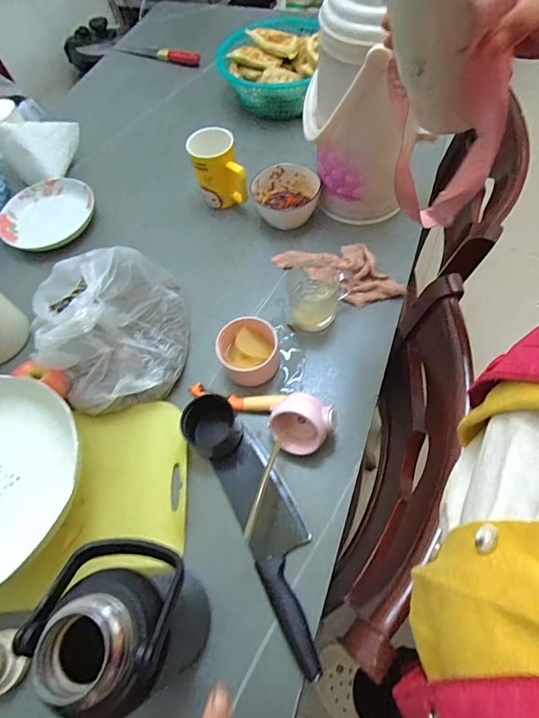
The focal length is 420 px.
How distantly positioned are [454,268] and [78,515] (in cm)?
59.1

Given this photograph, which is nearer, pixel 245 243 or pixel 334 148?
pixel 334 148

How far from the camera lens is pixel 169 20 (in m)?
1.087

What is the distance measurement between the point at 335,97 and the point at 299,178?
0.588ft

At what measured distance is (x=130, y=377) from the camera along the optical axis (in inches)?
22.68

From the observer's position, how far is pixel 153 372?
0.586 meters

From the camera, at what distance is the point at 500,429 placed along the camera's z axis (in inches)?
10.68

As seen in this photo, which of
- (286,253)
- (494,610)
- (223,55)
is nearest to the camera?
(494,610)

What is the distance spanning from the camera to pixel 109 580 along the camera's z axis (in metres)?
0.344

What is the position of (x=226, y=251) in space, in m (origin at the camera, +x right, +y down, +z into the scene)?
(-0.074, -0.189, 0.728)

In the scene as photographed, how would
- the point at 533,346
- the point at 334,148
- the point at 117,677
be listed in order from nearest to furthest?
the point at 533,346, the point at 117,677, the point at 334,148

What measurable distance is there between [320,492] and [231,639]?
181 mm

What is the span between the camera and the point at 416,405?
56.7cm

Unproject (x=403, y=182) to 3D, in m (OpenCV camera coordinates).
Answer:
(0.159, -0.211, 0.490)

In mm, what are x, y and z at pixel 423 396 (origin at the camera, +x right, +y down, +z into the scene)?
(202, 48, 558)

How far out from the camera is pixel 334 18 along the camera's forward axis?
0.480 m

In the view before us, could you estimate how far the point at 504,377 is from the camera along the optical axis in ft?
0.889

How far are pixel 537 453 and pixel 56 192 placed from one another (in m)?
0.869

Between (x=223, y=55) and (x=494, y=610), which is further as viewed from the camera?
(x=223, y=55)

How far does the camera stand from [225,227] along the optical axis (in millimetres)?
754

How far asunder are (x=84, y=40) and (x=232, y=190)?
48.70 inches

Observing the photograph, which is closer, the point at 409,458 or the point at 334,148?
the point at 409,458

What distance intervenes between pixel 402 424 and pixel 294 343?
187mm
